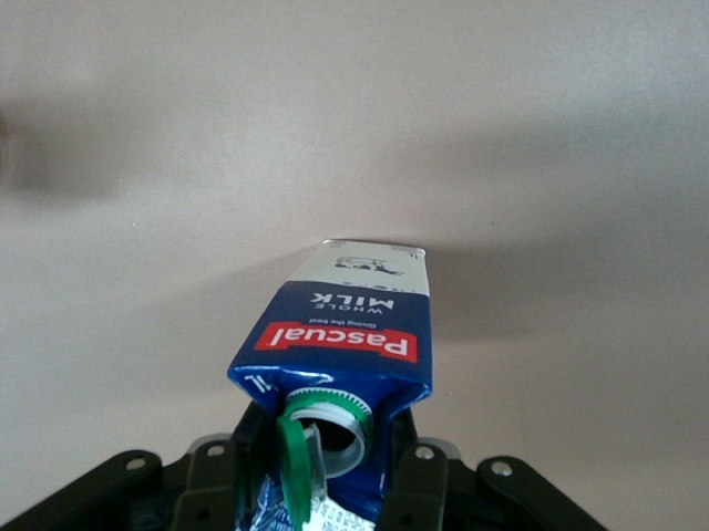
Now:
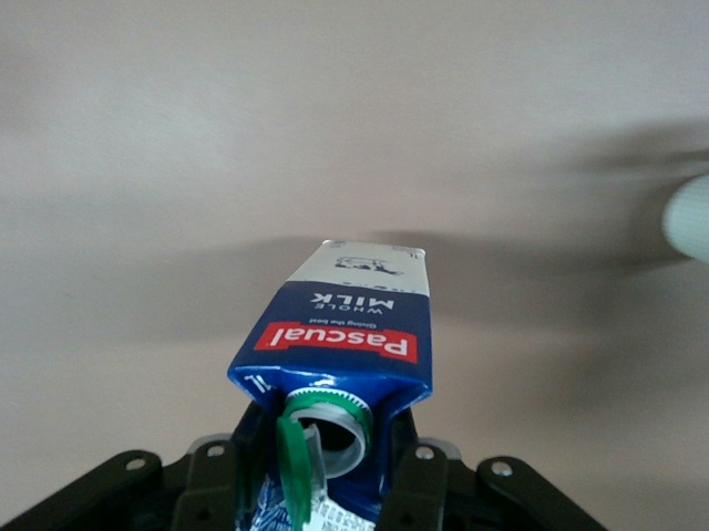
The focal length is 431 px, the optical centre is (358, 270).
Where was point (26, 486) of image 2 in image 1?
out of view
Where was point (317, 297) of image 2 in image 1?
moved
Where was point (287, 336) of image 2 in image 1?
moved
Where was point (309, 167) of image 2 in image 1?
[582, 163]
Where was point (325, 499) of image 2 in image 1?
moved
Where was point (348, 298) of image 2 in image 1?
moved
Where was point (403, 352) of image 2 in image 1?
moved
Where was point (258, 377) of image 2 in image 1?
moved
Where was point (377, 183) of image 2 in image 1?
[675, 168]
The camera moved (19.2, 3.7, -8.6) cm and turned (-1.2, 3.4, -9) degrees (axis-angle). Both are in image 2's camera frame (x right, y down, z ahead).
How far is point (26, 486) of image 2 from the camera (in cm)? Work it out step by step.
Match in image 1: out of view, so can't triangulate
Depth ~ 50.4 cm
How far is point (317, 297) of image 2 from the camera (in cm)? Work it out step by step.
Match in image 1: it moved, so can't triangulate
Depth ~ 20.1 cm
